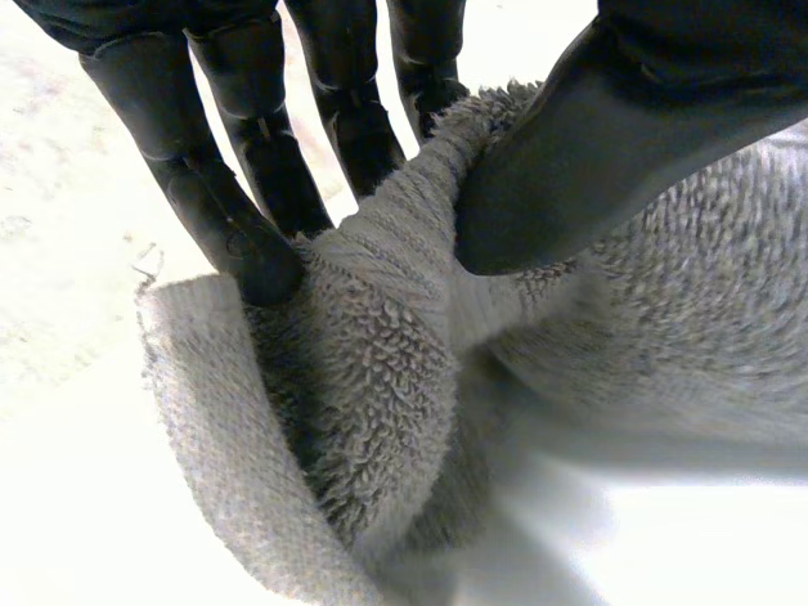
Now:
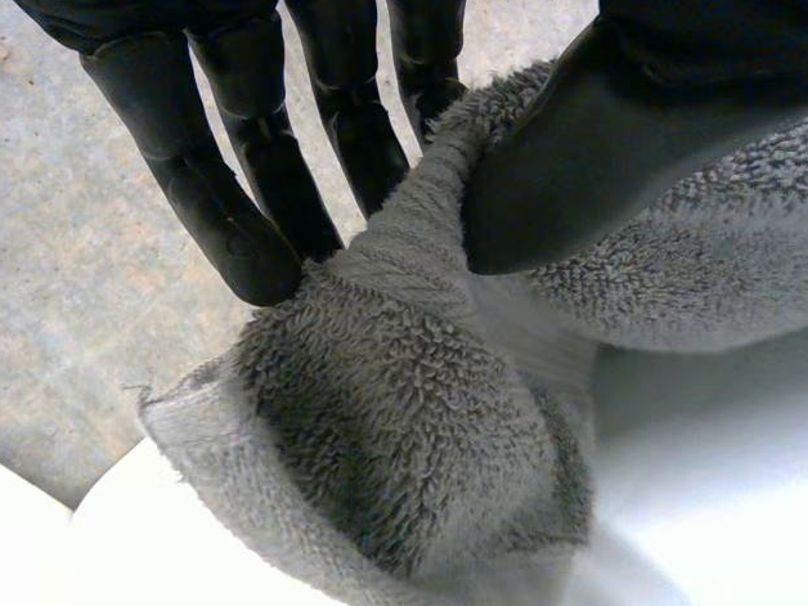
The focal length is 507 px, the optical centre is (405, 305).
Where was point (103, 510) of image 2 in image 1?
out of view
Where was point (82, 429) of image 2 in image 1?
out of view
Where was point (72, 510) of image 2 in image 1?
out of view
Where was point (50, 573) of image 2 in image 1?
out of view
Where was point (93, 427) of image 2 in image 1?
out of view
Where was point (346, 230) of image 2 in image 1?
hidden
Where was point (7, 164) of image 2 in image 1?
out of view
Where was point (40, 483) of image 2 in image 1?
out of view
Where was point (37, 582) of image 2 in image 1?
out of view
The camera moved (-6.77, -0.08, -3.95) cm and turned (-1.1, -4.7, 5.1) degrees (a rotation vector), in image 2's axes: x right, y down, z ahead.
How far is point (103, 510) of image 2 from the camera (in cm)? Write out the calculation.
Match in image 1: out of view, so can't triangulate
Estimated depth ≈ 55.2 cm
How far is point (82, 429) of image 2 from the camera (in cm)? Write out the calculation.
Match in image 1: out of view, so can't triangulate
Estimated depth ≈ 62.2 cm
